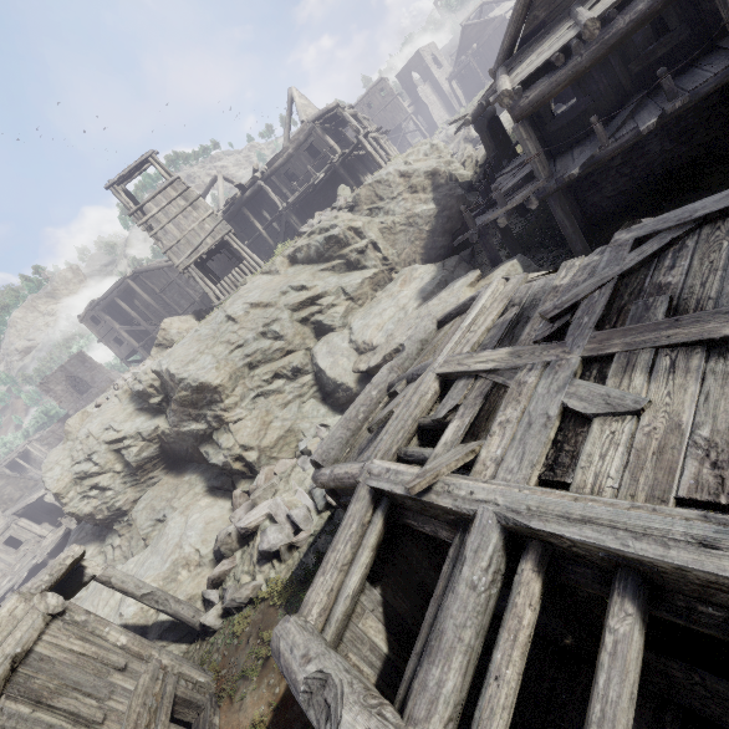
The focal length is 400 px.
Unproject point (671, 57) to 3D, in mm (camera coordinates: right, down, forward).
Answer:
(8204, -8209, 10154)

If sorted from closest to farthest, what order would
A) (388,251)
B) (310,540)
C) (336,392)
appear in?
(310,540) → (336,392) → (388,251)

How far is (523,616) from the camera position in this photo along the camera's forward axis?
3208mm

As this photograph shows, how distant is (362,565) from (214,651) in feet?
28.2

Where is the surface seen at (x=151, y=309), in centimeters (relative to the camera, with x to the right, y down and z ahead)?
(-2222, -584, 4223)

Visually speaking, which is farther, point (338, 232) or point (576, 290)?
point (338, 232)

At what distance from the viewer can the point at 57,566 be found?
914 cm

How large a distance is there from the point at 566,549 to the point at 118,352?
1846 inches

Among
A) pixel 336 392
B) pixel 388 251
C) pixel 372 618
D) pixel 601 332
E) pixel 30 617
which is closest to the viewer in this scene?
pixel 601 332

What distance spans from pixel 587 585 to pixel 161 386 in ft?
54.4

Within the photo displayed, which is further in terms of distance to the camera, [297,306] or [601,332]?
[297,306]

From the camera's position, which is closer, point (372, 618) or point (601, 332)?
point (601, 332)

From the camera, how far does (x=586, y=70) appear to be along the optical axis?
951 centimetres

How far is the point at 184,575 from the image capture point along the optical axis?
13.1m

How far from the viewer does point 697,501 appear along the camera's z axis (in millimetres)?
2729

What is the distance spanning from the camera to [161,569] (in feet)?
43.4

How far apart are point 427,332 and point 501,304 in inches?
97.0

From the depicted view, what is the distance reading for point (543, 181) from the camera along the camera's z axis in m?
10.9

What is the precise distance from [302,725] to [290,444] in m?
8.39

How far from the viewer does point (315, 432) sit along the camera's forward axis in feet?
48.4

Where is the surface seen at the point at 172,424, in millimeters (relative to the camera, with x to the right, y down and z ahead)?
(-7561, 2357, 16047)

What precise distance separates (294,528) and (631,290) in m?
10.2

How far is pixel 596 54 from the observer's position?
362 inches
